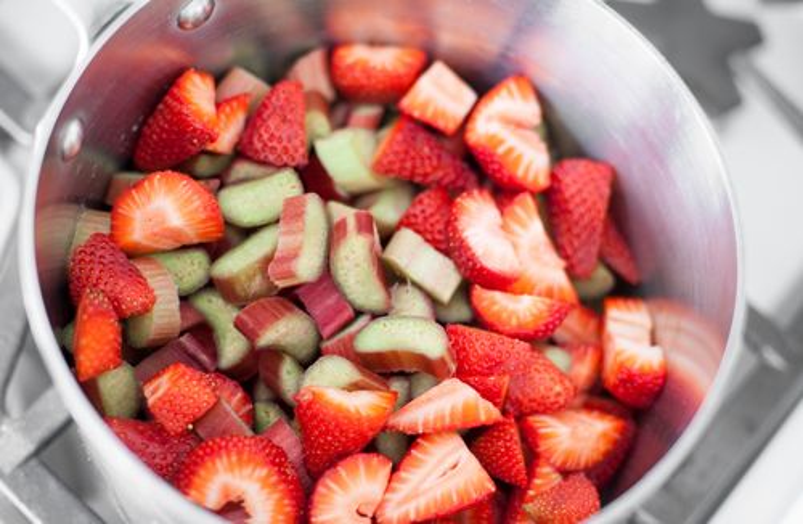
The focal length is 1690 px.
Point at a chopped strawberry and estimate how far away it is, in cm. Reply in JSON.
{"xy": [578, 211], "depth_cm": 46.0}
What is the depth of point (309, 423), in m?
0.410
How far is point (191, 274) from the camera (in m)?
0.438
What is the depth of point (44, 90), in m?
0.497
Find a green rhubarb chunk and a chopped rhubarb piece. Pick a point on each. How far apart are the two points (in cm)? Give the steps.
Green rhubarb chunk: at (259, 198), depth: about 44.3 cm
Chopped rhubarb piece: at (358, 264), depth: about 43.4 cm
Offset across the image: about 3.1 cm
Depth offset = 44.3 - 43.4 = 0.9 cm
Straight-line distance = sqrt(offset across the image^2 + depth offset^2) = sqrt(3.1^2 + 0.9^2) = 3.2 cm
